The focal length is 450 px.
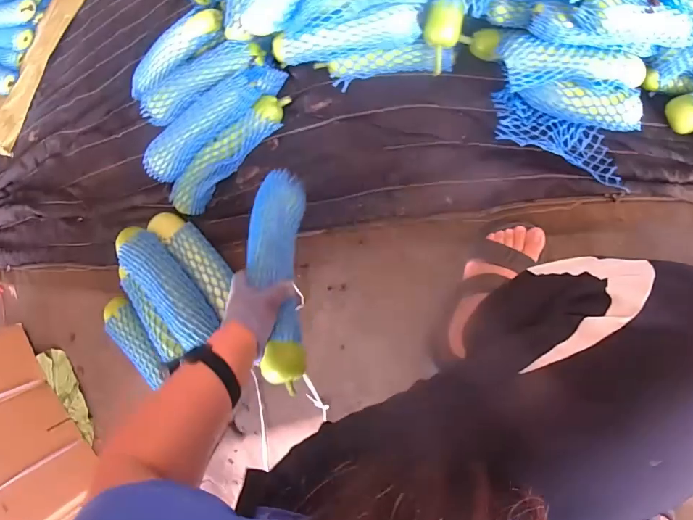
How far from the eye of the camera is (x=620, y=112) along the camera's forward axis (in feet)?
1.89

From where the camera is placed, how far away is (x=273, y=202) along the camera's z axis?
2.004 feet

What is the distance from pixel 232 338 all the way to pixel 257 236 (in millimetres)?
165

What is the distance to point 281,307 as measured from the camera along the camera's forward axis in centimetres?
56.1

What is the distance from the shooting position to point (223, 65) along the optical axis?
67.5 centimetres

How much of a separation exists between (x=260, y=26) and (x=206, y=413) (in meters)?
0.53

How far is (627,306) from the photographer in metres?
0.20

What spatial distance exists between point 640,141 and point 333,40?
535 mm

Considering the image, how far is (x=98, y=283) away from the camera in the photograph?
809 millimetres

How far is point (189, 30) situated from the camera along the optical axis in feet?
2.22

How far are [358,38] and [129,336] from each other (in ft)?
2.06

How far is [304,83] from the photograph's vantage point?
2.389 feet

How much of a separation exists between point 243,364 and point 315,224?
284 mm

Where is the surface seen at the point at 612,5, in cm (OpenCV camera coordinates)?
(34.4, -36.2, 45.6)

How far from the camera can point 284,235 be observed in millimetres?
600

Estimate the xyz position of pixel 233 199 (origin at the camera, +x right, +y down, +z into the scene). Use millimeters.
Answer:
(-197, -104, 748)

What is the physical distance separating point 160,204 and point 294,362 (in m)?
0.41

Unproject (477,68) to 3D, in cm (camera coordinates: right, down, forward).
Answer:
(20.7, -32.3, 67.1)
